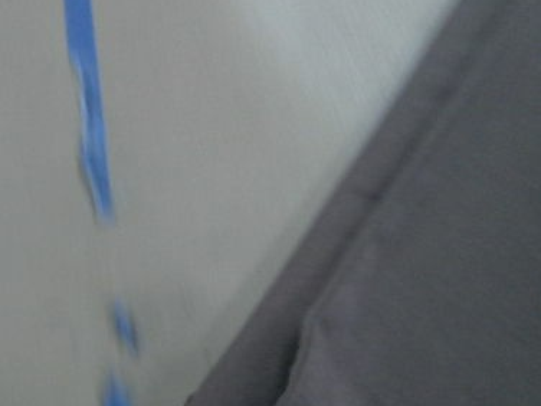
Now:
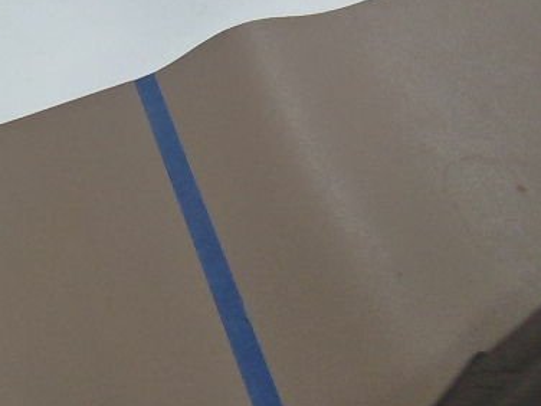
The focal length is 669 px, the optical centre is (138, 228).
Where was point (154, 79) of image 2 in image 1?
out of view
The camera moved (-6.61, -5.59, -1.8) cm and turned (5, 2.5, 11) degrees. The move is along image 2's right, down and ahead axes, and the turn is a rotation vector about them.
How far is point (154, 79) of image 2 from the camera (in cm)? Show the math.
Same point in image 1: out of view, so can't triangulate
Estimated depth ≈ 32.0 cm
